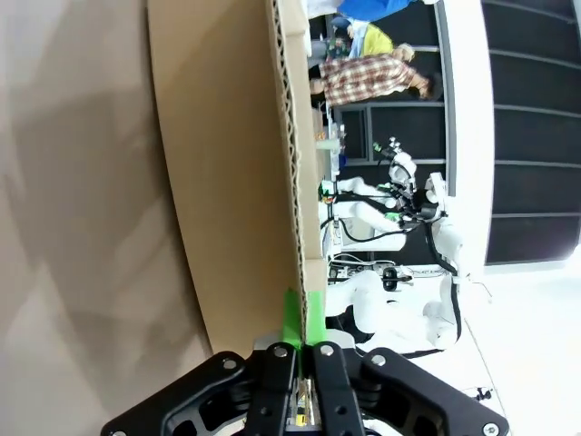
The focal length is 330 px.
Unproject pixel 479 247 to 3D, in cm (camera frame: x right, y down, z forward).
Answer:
(310.6, 40.2, 477.0)

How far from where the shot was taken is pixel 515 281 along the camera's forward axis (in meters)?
4.522

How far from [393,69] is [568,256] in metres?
5.270

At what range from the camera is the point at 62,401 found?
13.2 cm

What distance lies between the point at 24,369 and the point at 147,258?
0.430ft

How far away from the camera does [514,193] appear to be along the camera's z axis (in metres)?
4.429

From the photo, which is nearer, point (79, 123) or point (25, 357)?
point (25, 357)

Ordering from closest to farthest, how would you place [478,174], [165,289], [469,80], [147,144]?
1. [147,144]
2. [165,289]
3. [469,80]
4. [478,174]

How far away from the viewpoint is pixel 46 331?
0.132 meters

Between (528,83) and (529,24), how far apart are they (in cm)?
98.8

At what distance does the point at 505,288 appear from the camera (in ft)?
14.482

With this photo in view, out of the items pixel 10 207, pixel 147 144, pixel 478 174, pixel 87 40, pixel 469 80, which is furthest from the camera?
pixel 478 174

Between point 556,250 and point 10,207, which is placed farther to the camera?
point 556,250

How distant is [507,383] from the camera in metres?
2.746

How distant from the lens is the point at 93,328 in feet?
0.552

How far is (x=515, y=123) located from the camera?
13.244ft

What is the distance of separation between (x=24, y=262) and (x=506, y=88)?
5.442 meters

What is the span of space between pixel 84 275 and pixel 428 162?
196.36 inches

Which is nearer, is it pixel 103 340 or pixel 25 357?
pixel 25 357

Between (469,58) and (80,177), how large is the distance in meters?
5.103

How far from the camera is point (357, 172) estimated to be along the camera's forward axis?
4.879m

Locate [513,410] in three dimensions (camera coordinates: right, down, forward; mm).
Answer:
(2284, 1914, 2408)

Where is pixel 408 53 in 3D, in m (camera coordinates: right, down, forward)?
(1.204, -1.719, 2.880)
